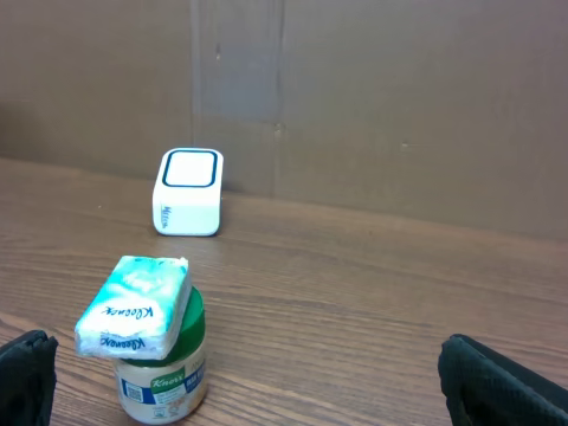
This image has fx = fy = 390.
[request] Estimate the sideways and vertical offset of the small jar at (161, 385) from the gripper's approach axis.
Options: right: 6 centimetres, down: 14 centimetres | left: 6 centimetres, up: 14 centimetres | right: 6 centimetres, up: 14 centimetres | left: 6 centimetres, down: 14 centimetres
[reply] left: 6 centimetres, down: 14 centimetres
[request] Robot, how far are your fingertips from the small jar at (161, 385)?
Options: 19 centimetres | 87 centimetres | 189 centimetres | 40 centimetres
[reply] 19 centimetres
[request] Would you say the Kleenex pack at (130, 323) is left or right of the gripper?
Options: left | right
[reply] left
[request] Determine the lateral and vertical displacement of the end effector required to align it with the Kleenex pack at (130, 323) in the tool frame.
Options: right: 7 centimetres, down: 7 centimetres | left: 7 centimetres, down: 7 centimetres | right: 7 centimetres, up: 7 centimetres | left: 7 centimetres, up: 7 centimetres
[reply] left: 7 centimetres, down: 7 centimetres
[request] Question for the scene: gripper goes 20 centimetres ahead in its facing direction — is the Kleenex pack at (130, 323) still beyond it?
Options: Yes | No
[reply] No
